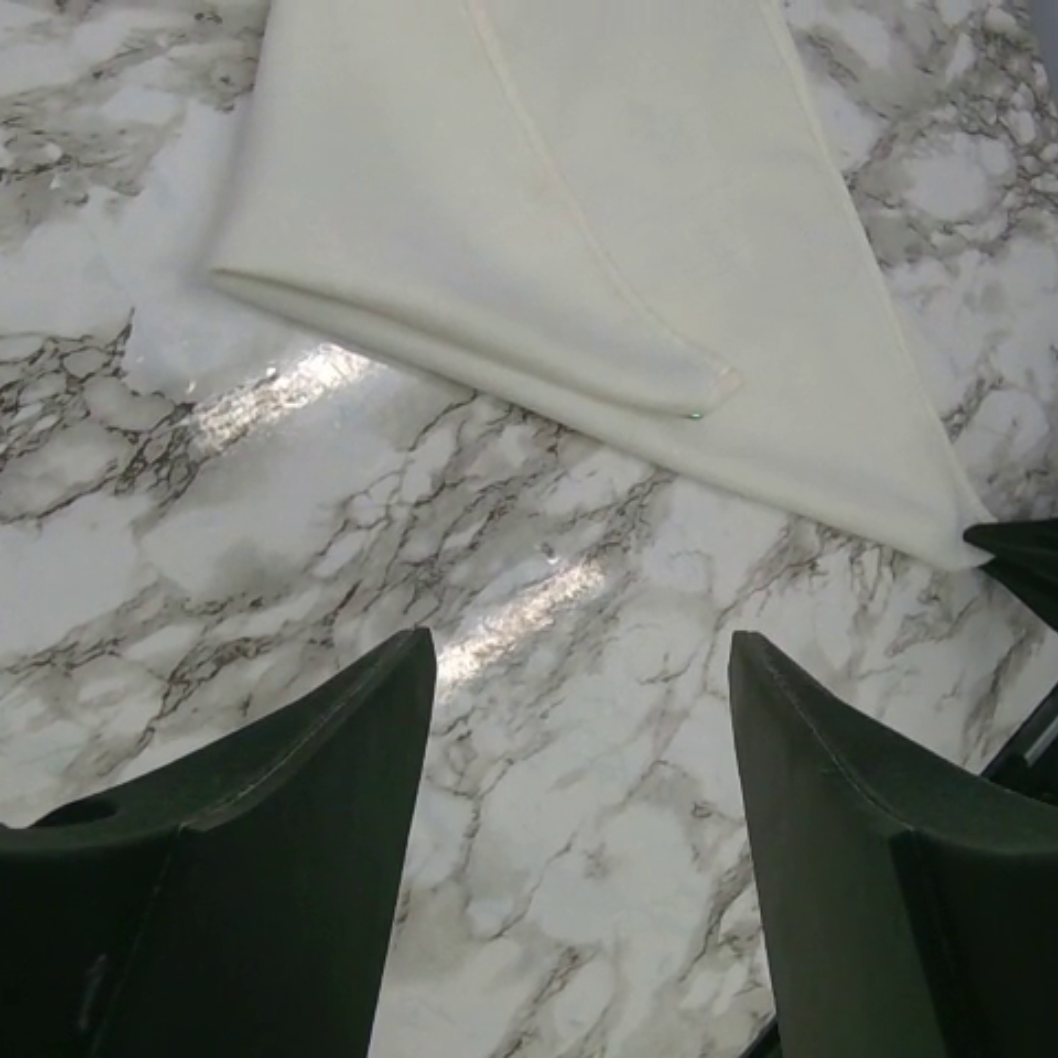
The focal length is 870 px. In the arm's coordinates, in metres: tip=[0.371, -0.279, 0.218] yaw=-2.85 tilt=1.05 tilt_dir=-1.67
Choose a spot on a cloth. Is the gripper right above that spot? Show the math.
Cloth: at (574, 208)
Where the gripper would land: (303, 617)
Offset right in the image: about 0.109 m
Offset up in the image: about 0.175 m
Image right, in the arm's axes = (cos(yaw), sin(yaw)) = (cos(-2.85), sin(-2.85)) = (-0.958, -0.287)
Image up, in the arm's axes = (-sin(yaw), cos(yaw)) = (0.287, -0.958)
Move = offset right * image right + offset up * image up = 0.109 * (-0.958, -0.287) + 0.175 * (0.287, -0.958) = (-0.054, -0.199) m
Goal = tip + move = (0.371, -0.279) + (-0.054, -0.199) = (0.317, -0.478) m
Distance to move = sqrt((-0.054)^2 + (-0.199)^2) = 0.206 m
Lined up (within 0.02 m)? 0.206 >= 0.02, so no
